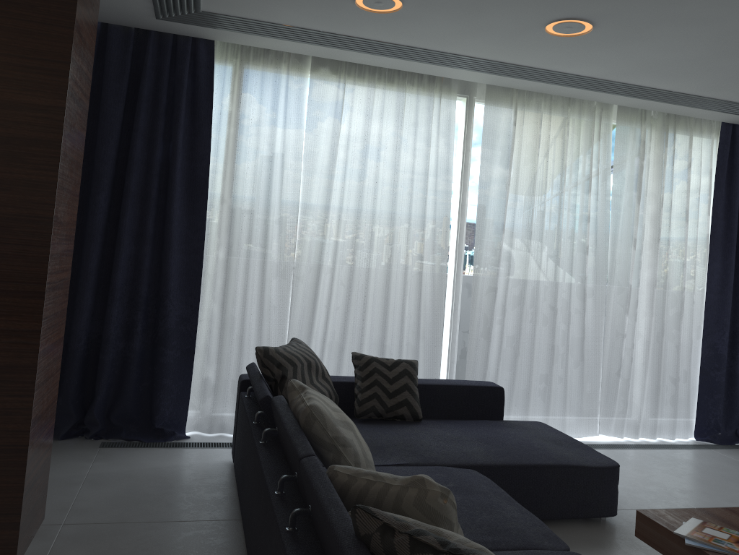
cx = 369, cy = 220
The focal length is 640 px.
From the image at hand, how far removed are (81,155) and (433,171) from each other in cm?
249

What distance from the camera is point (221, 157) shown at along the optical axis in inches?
167

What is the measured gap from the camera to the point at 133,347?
3969 millimetres

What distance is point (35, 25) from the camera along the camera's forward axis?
2.40 metres

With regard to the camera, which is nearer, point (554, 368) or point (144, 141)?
point (144, 141)

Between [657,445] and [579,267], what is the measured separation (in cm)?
147

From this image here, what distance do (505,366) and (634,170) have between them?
72.0 inches

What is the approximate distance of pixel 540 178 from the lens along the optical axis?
4.79m

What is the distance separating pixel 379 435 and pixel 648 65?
8.97 feet

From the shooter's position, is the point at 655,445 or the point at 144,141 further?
the point at 655,445

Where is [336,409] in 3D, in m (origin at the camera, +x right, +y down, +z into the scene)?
(-0.13, 0.73, 2.46)

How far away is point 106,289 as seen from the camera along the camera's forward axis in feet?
13.1

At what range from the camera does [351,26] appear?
145 inches

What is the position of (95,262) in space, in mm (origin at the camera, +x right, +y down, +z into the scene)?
(-1678, 258, 3905)

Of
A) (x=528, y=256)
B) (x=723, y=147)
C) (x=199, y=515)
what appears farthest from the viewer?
(x=723, y=147)

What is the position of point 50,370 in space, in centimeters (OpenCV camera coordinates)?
(-130, 61, 260)

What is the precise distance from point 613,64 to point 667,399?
2712mm

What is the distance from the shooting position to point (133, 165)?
397cm

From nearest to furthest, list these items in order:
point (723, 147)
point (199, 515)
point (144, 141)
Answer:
1. point (199, 515)
2. point (144, 141)
3. point (723, 147)

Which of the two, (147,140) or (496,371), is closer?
(147,140)

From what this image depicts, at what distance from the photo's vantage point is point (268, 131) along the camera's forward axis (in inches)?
170

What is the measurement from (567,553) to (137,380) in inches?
111

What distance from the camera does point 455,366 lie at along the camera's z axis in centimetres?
468
